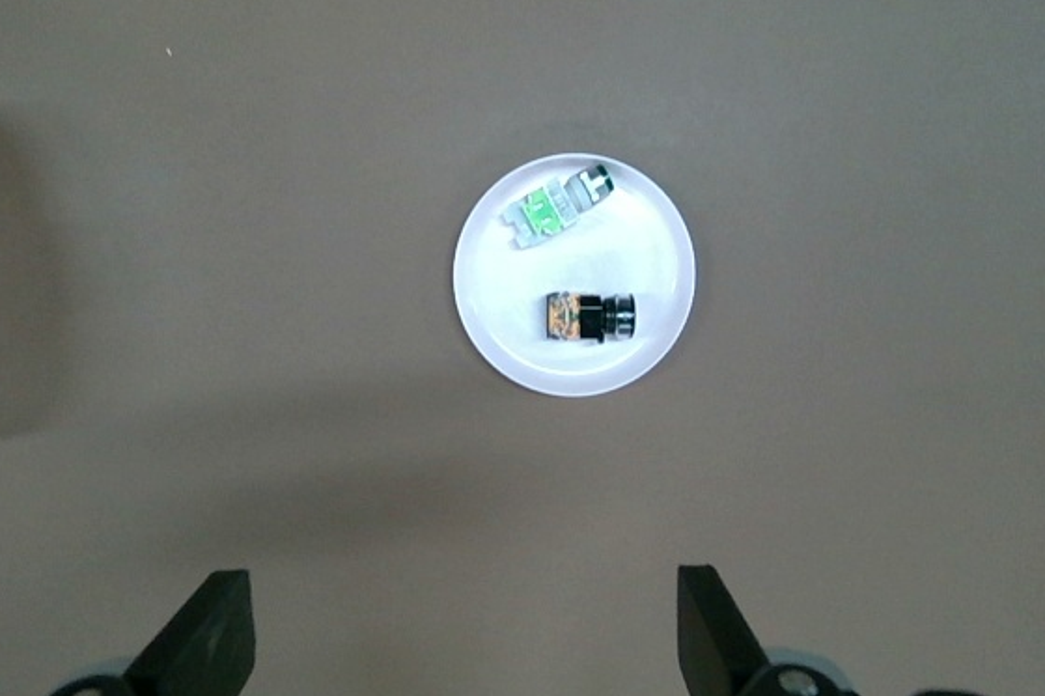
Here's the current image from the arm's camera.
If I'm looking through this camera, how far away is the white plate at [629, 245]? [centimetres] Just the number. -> 56.2
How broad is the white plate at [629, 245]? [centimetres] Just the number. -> 18.4
